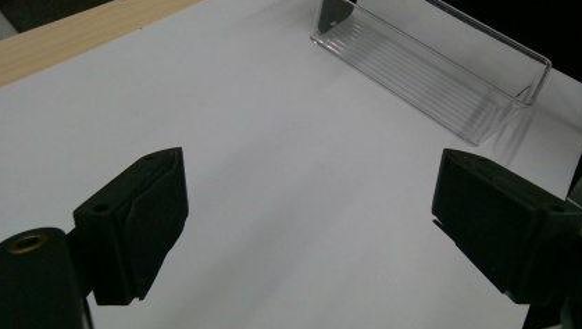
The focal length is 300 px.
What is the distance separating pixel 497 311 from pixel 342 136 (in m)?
0.209

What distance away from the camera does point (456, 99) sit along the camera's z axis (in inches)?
15.01

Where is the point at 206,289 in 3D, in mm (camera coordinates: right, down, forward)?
(-64, 95, 229)

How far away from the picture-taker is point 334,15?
1.259 feet

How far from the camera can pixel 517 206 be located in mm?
67

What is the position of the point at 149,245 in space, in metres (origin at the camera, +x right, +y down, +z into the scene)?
(-0.034, 0.019, 0.073)

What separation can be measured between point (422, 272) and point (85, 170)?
1.014 ft

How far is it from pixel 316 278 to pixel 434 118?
24.0 cm

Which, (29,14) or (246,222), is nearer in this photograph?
(246,222)

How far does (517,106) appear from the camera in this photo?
0.945 feet

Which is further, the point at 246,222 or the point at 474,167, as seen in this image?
the point at 246,222

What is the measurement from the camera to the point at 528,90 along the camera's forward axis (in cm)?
32.2

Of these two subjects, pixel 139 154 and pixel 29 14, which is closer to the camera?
pixel 139 154

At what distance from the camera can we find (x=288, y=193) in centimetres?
28.2

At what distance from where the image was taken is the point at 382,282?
9.90 inches

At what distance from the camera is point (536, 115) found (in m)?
0.394

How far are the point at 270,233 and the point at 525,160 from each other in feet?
1.027

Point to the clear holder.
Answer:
(427, 63)
